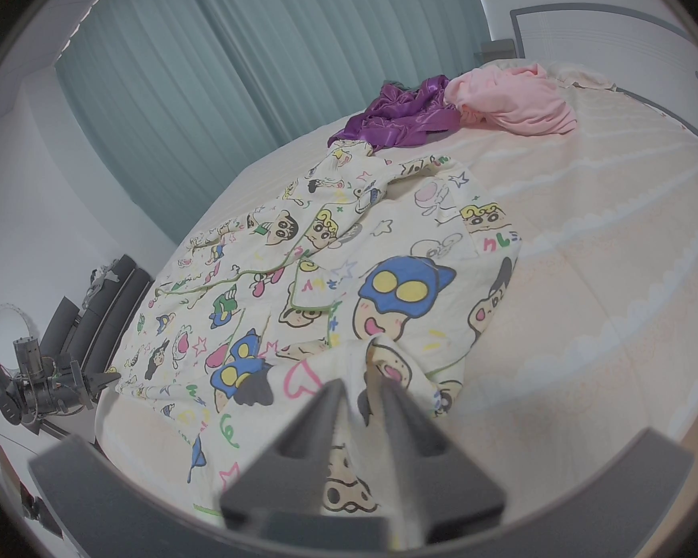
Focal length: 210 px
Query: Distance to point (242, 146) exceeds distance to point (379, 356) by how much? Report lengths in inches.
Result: 47.0 inches
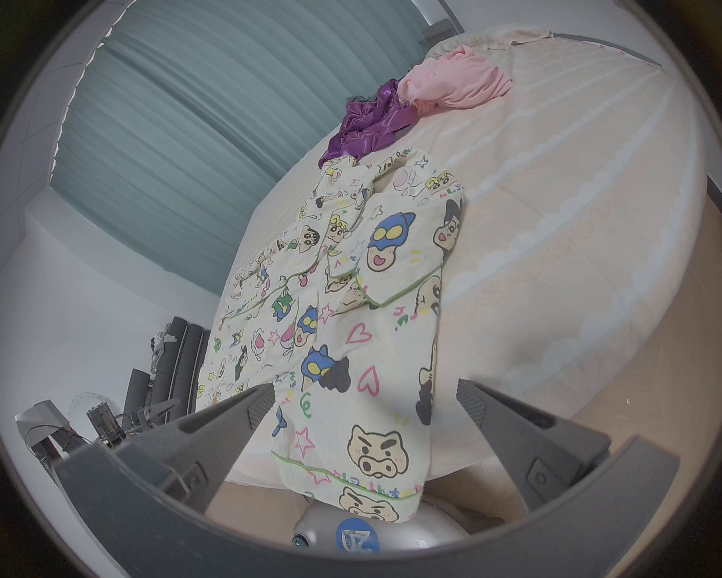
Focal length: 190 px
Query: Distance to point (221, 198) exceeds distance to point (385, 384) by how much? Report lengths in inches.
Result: 47.7 inches
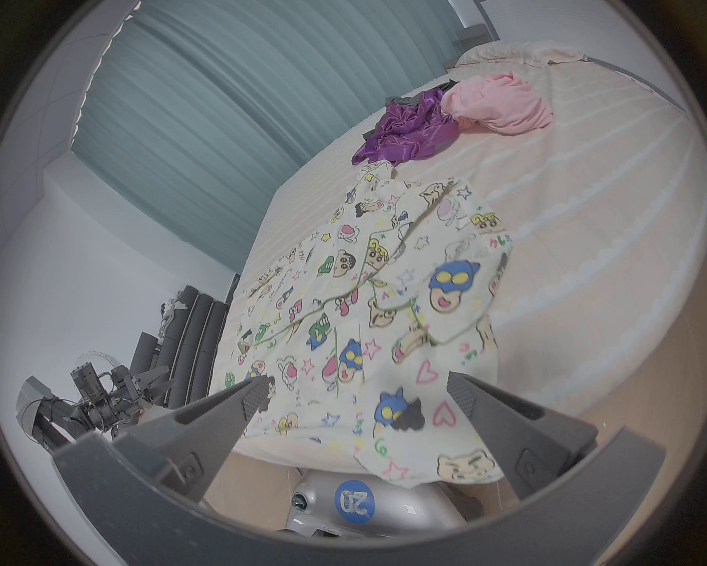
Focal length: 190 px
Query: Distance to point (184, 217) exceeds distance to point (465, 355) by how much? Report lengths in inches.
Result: 54.0 inches
